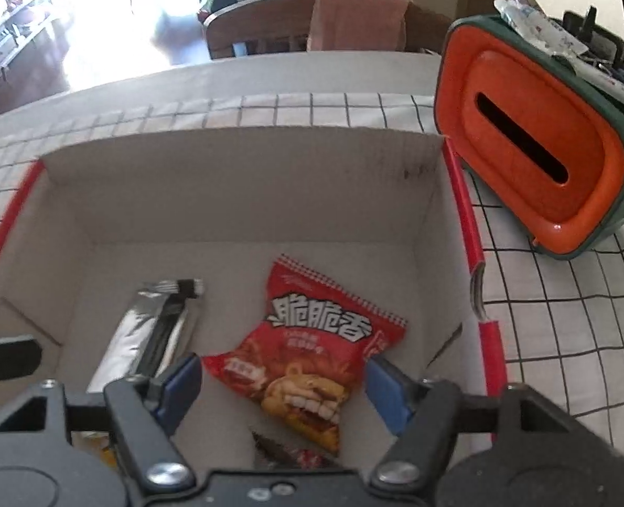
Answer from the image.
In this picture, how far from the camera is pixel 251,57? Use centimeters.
47.6 cm.
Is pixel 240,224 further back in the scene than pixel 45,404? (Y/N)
Y.
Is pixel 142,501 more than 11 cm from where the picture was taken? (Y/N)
N.
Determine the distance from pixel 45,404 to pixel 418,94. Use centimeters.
45.4 cm.
